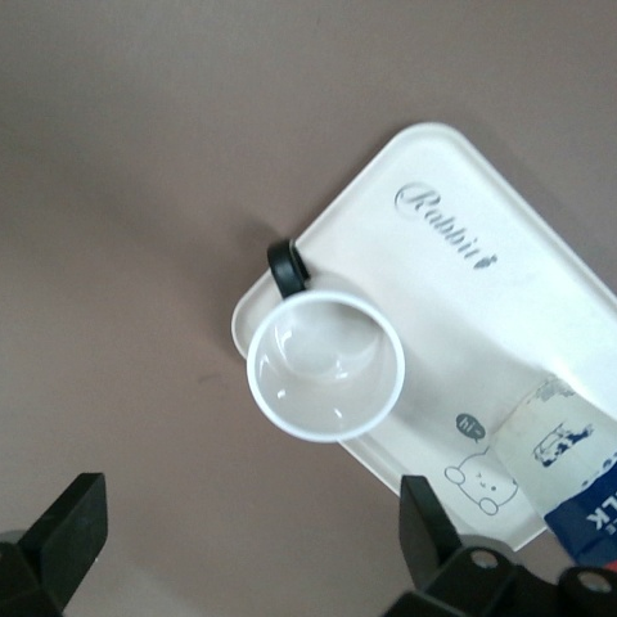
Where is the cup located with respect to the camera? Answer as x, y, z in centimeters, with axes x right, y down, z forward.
(3.1, 3.9, 39.1)
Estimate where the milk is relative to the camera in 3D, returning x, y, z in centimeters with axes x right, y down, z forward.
(17.4, 9.8, 26.5)
